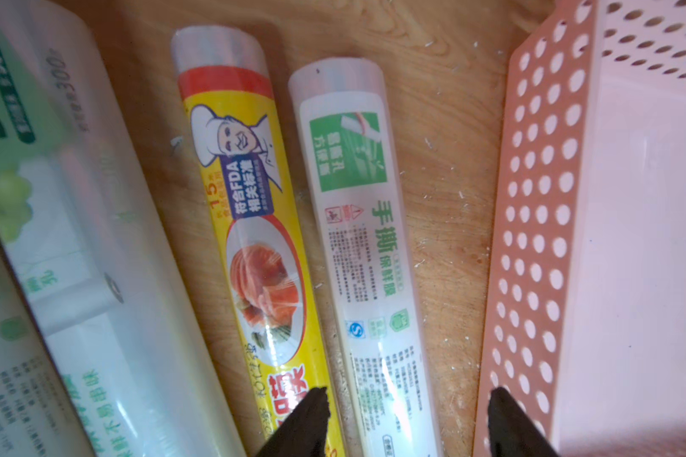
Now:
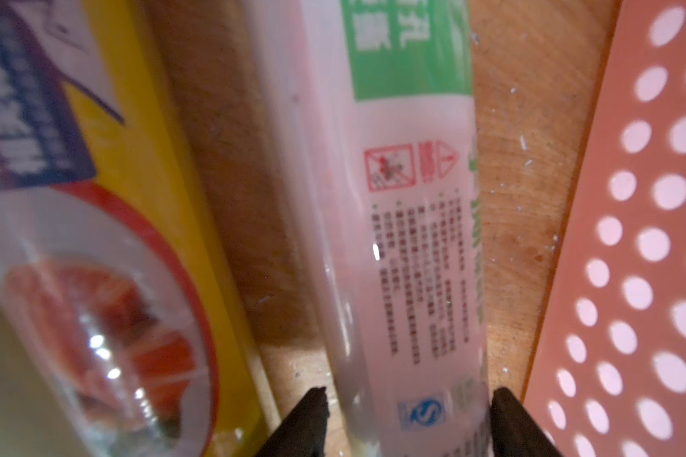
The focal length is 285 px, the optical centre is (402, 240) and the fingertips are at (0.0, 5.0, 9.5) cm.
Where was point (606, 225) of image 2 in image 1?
[506, 236]
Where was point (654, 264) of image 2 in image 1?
[523, 250]
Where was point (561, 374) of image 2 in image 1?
[496, 329]
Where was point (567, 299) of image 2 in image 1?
[495, 282]
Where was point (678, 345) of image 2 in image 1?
[535, 288]
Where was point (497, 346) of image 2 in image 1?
[459, 320]
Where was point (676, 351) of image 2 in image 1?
[534, 291]
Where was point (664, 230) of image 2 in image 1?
[525, 233]
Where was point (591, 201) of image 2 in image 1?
[500, 224]
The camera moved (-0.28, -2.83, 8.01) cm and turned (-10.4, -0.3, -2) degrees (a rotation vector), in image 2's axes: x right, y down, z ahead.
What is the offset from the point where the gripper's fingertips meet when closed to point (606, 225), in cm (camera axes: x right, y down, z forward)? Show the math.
Same point in image 1: (506, 236)
Lens distortion: small
Corrected for the turn = (506, 236) rotated by (10.4, 0.3, 2) degrees = (511, 187)
Parallax in x = 511 - 606 = -95 px
Pixels from centre = 511 - 402 = 109 px
Depth = (focal length * move right - pixels from centre * move ahead) / parallax = (285 * (-0.28) - 109 * 8.01) / (-95) = (-79.8 - 873.09) / (-95) = -952.89 / (-95) = 10.0 cm
Right of the camera = (x - centre x) * depth / focal length = (606 - 402) * 10.0 / 285 = 7.2 cm
Down from the camera = (y - centre y) * depth / focal length = (225 - 240) * 10.0 / 285 = -0.5 cm
Offset = (right, down, depth) - fingertips = (7.2, -0.5, 10.0) - (0.0, 5.0, 9.5) = (7.2, -5.5, 0.5) cm
Between the fingers? no
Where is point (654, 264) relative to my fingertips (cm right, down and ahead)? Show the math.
Same point in image 1: (523, 250)
Lens distortion: small
Corrected for the turn = (523, 250) rotated by (10.4, 0.3, 2) degrees = (526, 202)
Parallax in x = 526 - 654 = -128 px
Pixels from centre = 526 - 402 = 124 px
Depth = (focal length * move right - pixels from centre * move ahead) / parallax = (285 * (-0.28) - 124 * 8.01) / (-128) = (-79.8 - 993.24) / (-128) = -1073.04 / (-128) = 8.4 cm
Right of the camera = (x - centre x) * depth / focal length = (654 - 402) * 8.4 / 285 = 7.4 cm
Down from the camera = (y - centre y) * depth / focal length = (264 - 240) * 8.4 / 285 = 0.7 cm
Offset = (right, down, depth) - fingertips = (7.4, 0.7, 8.4) - (0.0, 5.0, 9.5) = (7.4, -4.3, -1.1) cm
Between the fingers? no
